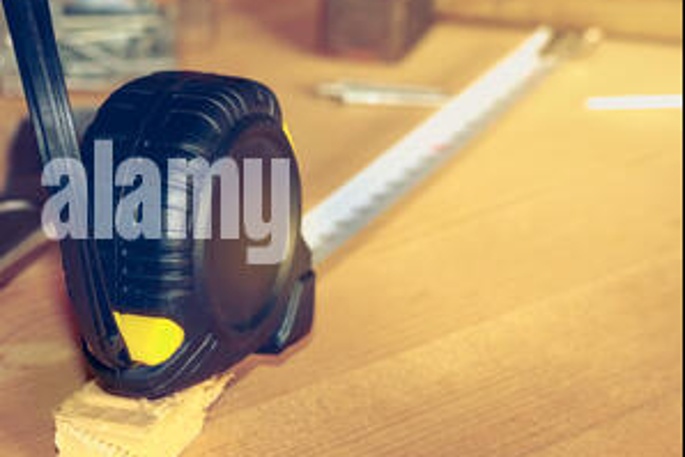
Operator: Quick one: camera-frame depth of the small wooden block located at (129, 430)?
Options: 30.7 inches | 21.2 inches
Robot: 21.2 inches
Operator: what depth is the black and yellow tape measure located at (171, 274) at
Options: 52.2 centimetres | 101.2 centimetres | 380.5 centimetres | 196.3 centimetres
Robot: 52.2 centimetres
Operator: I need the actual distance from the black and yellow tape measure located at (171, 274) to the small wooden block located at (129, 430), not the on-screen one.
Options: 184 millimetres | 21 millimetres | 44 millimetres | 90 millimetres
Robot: 44 millimetres
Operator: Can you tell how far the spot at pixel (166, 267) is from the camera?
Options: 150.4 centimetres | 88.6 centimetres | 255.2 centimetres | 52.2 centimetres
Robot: 52.2 centimetres
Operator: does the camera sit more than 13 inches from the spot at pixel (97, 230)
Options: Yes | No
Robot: Yes
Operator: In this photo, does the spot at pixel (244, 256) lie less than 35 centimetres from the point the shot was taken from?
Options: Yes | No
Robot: No
